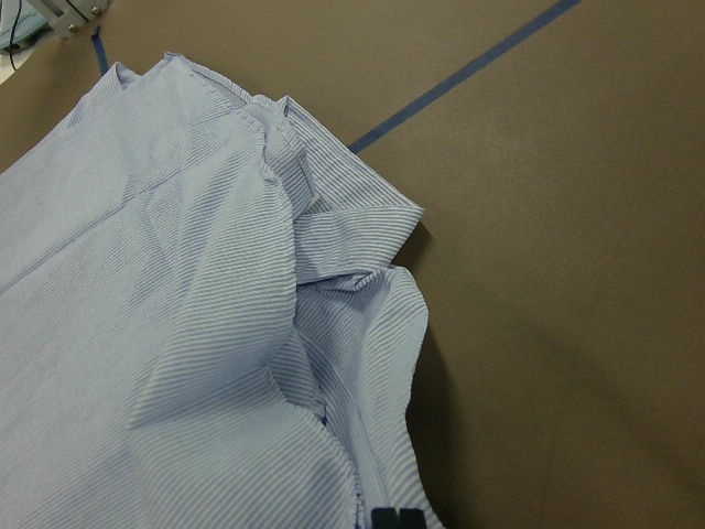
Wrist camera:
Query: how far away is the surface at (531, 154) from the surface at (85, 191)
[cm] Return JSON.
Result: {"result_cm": 36.7}
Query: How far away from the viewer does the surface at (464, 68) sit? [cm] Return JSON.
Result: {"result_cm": 34.0}
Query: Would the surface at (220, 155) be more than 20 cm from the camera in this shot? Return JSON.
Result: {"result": true}
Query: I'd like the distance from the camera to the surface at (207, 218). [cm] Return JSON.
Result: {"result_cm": 34.9}
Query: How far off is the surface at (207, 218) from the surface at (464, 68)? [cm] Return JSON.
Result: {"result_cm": 20.0}
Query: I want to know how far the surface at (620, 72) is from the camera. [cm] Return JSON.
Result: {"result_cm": 29.5}
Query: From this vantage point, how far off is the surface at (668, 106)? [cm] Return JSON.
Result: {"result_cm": 27.6}
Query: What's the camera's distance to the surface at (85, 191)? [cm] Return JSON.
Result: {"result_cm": 44.3}
